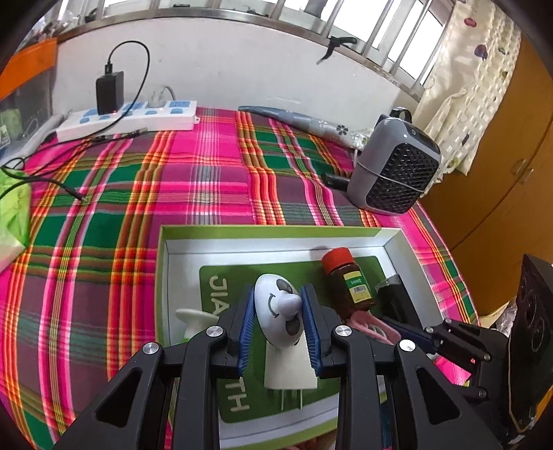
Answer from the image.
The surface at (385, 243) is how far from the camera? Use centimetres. 23.1cm
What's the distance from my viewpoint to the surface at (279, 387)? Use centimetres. 10.3cm
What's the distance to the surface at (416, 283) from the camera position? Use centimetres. 19.0cm
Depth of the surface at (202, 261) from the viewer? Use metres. 0.158m
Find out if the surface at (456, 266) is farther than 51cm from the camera nope
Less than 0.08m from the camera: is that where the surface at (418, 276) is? nope
